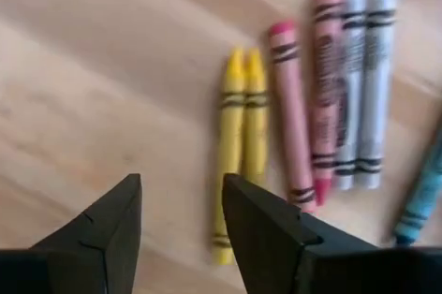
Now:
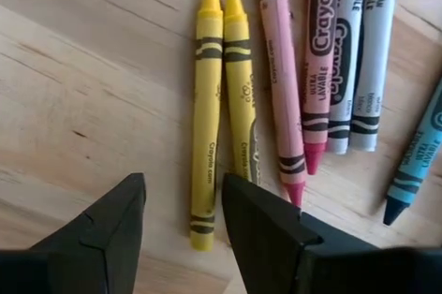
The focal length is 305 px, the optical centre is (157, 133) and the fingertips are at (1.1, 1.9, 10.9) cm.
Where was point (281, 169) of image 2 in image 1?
[293, 200]
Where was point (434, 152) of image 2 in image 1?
[436, 193]
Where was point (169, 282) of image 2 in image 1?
[196, 290]
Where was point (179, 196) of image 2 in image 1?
[205, 216]
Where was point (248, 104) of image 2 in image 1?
[263, 142]
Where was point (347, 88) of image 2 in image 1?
[349, 133]
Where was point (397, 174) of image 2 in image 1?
[403, 212]
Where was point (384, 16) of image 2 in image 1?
[378, 77]
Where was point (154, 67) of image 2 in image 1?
[190, 113]
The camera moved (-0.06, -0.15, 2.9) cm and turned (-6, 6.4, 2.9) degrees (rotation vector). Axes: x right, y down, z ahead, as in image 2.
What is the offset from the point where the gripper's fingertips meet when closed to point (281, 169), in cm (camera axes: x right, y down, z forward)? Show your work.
Match in image 1: (293, 200)
Lens distortion: small
Corrected for the turn = (293, 200) rotated by (6, -6.4, -2.9) degrees = (254, 159)
Disparity in x = 254 - 281 = -27 px
Pixels from centre = 254 - 157 = 97 px
Depth = (focal length · move right - pixels from centre · move ahead) / disparity = (305 · (-0.06) - 97 · 2.9) / (-27) = (-18.3 - 281.3) / (-27) = -299.6 / (-27) = 11.1 cm
Right of the camera = (x - centre x) · depth / focal length = (281 - 157) · 11.1 / 305 = 4.5 cm
Down from the camera = (y - centre y) · depth / focal length = (169 - 133) · 11.1 / 305 = 1.3 cm
From the fingertips = (right, down, depth) - fingertips = (4.5, 1.3, 11.1) - (1.1, 1.9, 10.9) = (3.4, -0.6, 0.2) cm
Would closing now pinch that exact spot? maybe
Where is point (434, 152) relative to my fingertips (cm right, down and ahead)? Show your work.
Match in image 1: (436, 193)
Lens distortion: small
Corrected for the turn = (436, 193) rotated by (6, -6.4, -2.9) degrees = (378, 145)
Disparity in x = 378 - 434 = -56 px
Pixels from centre = 378 - 157 = 221 px
Depth = (focal length · move right - pixels from centre · move ahead) / disparity = (305 · (-0.06) - 221 · 2.9) / (-56) = (-18.3 - 640.9) / (-56) = -659.2 / (-56) = 11.8 cm
Right of the camera = (x - centre x) · depth / focal length = (434 - 157) · 11.8 / 305 = 10.7 cm
Down from the camera = (y - centre y) · depth / focal length = (152 - 133) · 11.8 / 305 = 0.7 cm
From the fingertips = (right, down, depth) - fingertips = (10.7, 0.7, 11.8) - (1.1, 1.9, 10.9) = (9.6, -1.2, 0.9) cm
Would closing now pinch that exact spot? no
